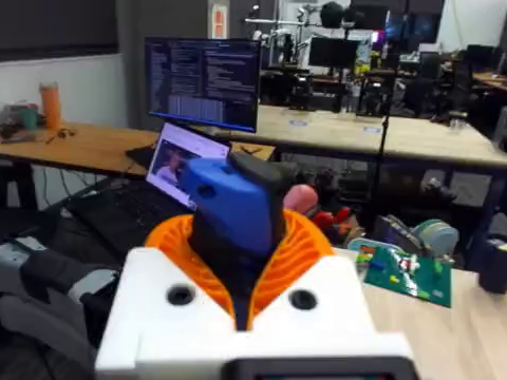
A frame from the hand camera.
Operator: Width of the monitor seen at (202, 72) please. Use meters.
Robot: 0.35m
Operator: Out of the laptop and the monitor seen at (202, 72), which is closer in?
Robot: The laptop
